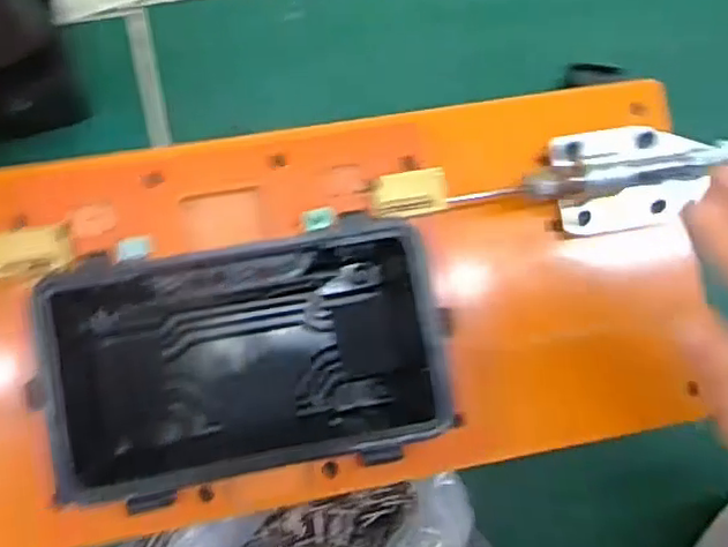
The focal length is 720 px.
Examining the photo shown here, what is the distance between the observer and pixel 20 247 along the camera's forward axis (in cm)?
30.0

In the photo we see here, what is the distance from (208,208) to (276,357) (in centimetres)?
9.7

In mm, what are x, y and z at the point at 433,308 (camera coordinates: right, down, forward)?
(31, 16, 322)

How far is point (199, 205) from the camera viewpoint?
32.2 centimetres

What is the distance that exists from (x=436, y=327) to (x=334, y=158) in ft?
0.299

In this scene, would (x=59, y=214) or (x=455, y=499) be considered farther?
(x=455, y=499)

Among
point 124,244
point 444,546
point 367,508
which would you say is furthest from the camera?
point 367,508

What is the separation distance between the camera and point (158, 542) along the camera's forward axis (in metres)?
0.383

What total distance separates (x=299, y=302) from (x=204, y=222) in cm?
8.5

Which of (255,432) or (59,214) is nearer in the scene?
(59,214)

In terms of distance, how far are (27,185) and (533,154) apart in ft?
0.803

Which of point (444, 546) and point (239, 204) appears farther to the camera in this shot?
point (444, 546)

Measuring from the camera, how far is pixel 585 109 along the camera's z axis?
373 mm

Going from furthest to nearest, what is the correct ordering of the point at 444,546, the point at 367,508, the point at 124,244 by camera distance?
the point at 367,508
the point at 444,546
the point at 124,244

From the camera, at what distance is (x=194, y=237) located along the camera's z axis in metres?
0.322

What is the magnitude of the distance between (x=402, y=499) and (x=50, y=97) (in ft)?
0.944

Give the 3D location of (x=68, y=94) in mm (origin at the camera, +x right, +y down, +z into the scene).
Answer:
(-156, -95, 375)

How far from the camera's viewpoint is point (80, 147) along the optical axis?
432 millimetres

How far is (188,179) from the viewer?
1.054 feet

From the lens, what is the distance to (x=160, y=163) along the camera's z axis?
322mm

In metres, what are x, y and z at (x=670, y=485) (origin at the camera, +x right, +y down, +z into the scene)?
(0.183, 0.126, 0.432)

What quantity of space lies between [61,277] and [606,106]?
28.0 cm

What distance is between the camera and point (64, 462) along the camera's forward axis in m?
0.296
